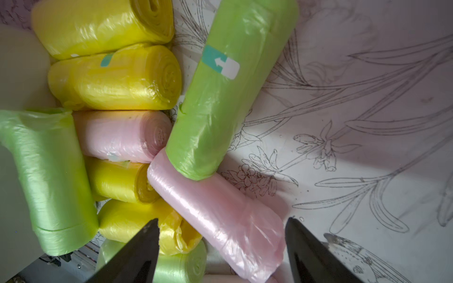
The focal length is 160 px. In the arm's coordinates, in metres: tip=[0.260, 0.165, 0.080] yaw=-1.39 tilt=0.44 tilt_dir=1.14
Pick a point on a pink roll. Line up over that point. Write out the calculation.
Pink roll: at (220, 196)
Going straight down, the gripper lands at: (249, 177)
Gap right in the picture ≈ -0.019 m
Gap up in the picture ≈ -0.006 m
Picture right, in the arm's axes = (cos(yaw), sin(yaw)) = (cos(-1.39), sin(-1.39)) = (0.180, -0.984)
Picture up, in the arm's axes = (-sin(yaw), cos(yaw)) = (0.984, 0.180)
Move = gap right · picture right + gap up · picture up = -0.019 · (0.180, -0.984) + (-0.006) · (0.984, 0.180) = (-0.009, 0.018) m
New position = tip + move = (0.260, 0.165) + (-0.009, 0.018) = (0.251, 0.183) m
Distance to move = √((-0.009)² + 0.018²) = 0.02012 m
Lined up before moving (within 0.02 m)? 0.02012 ≥ 0.02, so no
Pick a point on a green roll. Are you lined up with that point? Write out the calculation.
Green roll: at (227, 93)
Going straight down, the gripper lands at: (249, 177)
Gap right in the picture ≈ -0.008 m
Gap up in the picture ≈ 0.076 m
Picture right, in the arm's axes = (cos(yaw), sin(yaw)) = (cos(-1.39), sin(-1.39)) = (0.180, -0.984)
Picture up, in the arm's axes = (-sin(yaw), cos(yaw)) = (0.984, 0.180)
Move = gap right · picture right + gap up · picture up = -0.008 · (0.180, -0.984) + 0.076 · (0.984, 0.180) = (0.073, 0.022) m
New position = tip + move = (0.260, 0.165) + (0.073, 0.022) = (0.333, 0.187) m
Distance to move = √(0.073² + 0.022²) = 0.076 m
Lined up (within 0.02 m)? 0.076 ≥ 0.02, so no
